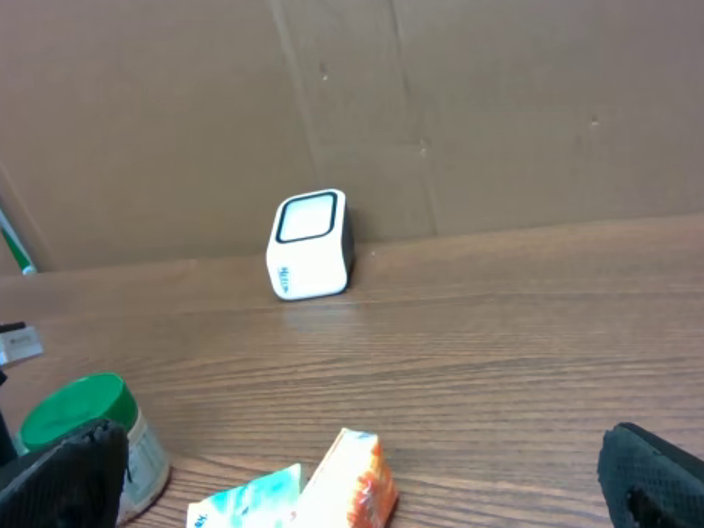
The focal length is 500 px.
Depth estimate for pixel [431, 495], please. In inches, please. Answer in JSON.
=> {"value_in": 11.9}
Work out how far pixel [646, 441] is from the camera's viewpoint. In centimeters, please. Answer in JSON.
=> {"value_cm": 8.0}
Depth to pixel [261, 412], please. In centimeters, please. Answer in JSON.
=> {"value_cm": 41.7}
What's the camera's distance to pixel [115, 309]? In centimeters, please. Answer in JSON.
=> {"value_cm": 70.6}
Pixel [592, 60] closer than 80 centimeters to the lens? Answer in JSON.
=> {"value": true}
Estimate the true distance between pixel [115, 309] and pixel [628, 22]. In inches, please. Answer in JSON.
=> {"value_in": 28.1}
